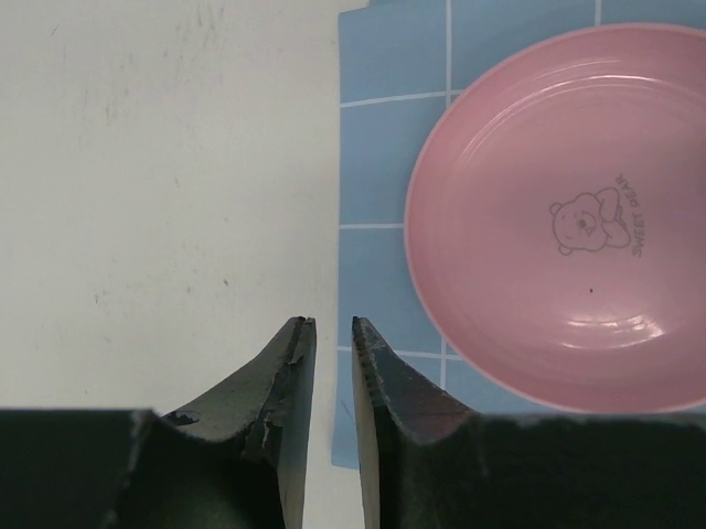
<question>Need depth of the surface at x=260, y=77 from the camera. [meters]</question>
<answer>0.35</answer>
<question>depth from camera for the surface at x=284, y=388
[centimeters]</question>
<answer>9</answer>
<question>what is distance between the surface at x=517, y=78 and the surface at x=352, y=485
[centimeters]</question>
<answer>28</answer>
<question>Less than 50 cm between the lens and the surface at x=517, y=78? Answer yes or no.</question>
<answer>yes</answer>
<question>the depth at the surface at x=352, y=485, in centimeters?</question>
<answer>33</answer>
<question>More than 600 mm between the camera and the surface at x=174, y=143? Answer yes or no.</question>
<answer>no</answer>
